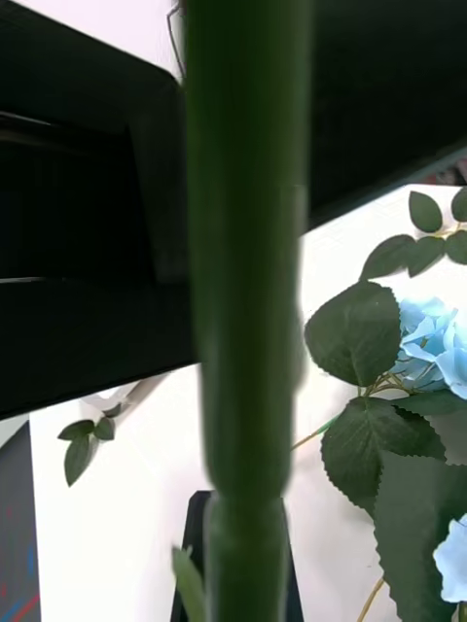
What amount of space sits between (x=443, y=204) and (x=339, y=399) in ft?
0.873

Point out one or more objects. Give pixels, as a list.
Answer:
- thick green stem [243,292]

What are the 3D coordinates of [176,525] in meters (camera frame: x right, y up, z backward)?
(-0.056, -0.232, -0.413)

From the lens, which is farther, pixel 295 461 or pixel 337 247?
pixel 337 247

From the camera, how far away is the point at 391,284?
1.461ft

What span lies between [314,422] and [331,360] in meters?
0.091

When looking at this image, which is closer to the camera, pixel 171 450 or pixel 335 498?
pixel 335 498

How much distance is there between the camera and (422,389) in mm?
303

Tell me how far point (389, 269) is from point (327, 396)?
17.5cm

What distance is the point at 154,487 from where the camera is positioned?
46.7cm

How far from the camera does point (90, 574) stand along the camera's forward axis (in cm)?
44.0

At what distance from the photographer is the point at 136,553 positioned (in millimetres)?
421

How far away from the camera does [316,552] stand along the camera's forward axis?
314 millimetres

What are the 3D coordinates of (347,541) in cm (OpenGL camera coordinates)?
(9.6, -18.6, -30.6)

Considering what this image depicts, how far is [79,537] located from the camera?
488 mm

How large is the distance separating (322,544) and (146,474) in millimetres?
253

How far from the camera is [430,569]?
0.611ft

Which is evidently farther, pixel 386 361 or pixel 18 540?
pixel 18 540
